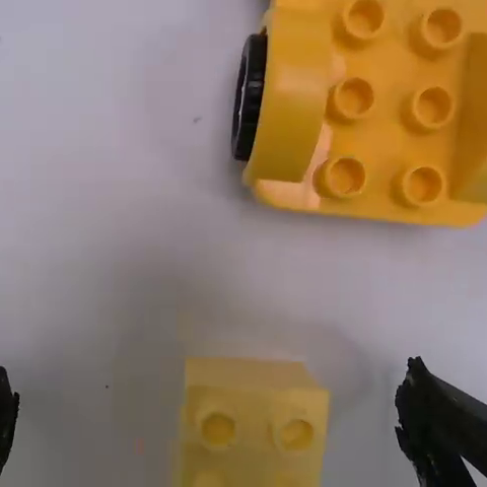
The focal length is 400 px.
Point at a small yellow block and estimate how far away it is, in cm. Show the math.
Pixel: (253, 411)
Opposite edges: (181, 420), (327, 429)
Apparent size = √((327 − 181)² + (429 − 420)²) = 146 px
Actual size ≈ 3.1 cm
Depth = focal length × actual size ÷ apparent size = 400 × 3.1 ÷ 146 = 8.5 cm
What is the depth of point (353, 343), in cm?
10.6
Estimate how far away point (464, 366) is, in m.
0.107
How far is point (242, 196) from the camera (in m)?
0.104
